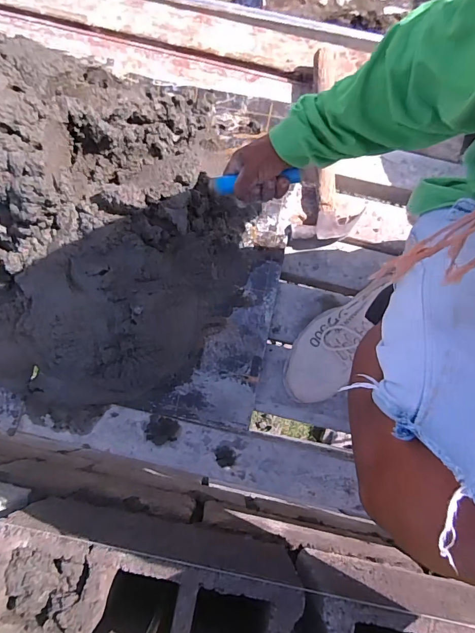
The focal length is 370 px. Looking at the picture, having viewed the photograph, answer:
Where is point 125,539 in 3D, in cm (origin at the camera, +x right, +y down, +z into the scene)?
(-15.4, 30.7, 49.4)

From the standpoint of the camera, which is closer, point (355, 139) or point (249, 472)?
point (355, 139)

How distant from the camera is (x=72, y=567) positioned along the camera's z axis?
45.4 centimetres

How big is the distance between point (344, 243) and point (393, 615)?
1.863 ft

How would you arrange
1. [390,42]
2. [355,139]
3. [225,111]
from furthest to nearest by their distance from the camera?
[225,111], [355,139], [390,42]

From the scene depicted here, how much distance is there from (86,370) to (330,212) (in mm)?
493

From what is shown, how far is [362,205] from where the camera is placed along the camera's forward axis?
704mm

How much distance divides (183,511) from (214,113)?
772 mm

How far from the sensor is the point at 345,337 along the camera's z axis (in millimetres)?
589

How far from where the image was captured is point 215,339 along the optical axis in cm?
63.6

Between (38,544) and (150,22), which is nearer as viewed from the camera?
(38,544)

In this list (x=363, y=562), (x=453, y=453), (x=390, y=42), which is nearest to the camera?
(x=453, y=453)

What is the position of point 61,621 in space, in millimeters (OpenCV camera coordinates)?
(-216, 375, 435)

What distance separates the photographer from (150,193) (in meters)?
0.580

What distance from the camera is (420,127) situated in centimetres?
43.7

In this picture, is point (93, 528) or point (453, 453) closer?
point (453, 453)

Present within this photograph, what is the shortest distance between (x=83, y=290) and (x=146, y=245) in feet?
0.390

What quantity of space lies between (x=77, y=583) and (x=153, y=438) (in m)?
0.214

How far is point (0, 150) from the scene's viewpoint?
517mm

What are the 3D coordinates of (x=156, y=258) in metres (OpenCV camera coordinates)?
(-0.126, -0.089, 0.593)

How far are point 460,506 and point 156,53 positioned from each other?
2.946ft

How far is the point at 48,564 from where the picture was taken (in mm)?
458

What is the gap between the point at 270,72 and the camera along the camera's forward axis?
0.776m
